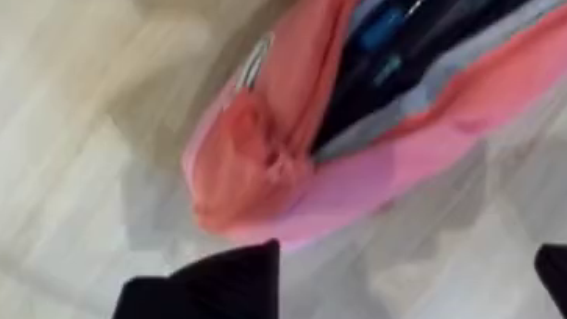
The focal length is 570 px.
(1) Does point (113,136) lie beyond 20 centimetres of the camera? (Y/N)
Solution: Y
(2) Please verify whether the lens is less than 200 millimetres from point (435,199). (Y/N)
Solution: N
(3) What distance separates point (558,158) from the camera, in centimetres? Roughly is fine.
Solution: about 32 centimetres
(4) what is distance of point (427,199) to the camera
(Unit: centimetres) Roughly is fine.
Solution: about 31 centimetres
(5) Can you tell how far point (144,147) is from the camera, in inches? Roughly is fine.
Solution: about 11 inches
